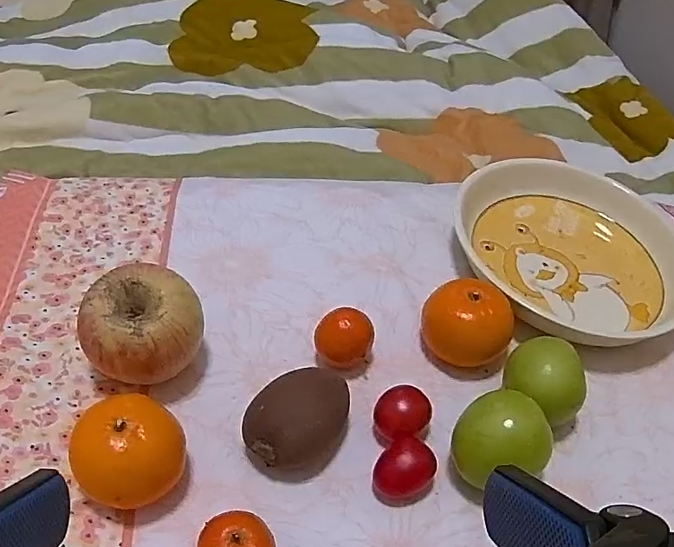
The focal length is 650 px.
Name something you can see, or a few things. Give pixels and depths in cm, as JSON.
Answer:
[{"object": "oranges", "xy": [125, 450], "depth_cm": 29.9}, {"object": "kiwi", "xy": [297, 423], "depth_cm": 33.0}, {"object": "small red tomatoes", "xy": [403, 448], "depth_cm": 33.7}, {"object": "quilt", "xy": [158, 72], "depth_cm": 100.9}]

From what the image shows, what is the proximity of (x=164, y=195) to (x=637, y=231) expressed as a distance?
1.302 feet

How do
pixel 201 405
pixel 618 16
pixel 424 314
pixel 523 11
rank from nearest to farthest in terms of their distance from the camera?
pixel 201 405 → pixel 424 314 → pixel 523 11 → pixel 618 16

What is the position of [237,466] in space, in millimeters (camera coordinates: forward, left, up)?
(345, 54, -107)

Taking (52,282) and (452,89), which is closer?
(52,282)

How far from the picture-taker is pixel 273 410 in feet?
1.097

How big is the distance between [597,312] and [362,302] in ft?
0.570

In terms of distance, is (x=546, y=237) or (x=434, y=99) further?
(x=434, y=99)

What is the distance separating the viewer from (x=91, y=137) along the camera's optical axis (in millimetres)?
884

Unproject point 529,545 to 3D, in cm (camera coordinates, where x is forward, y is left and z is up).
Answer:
(12.1, -4.1, -5.5)

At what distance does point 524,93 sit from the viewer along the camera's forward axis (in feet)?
3.287

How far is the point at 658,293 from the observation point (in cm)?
46.8

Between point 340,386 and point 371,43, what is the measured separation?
0.806 m

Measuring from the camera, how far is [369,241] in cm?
48.7

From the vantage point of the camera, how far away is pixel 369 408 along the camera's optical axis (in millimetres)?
380

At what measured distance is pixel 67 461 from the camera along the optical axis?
1.086 ft

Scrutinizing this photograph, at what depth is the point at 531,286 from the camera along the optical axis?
46.0cm

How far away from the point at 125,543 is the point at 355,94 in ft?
2.633
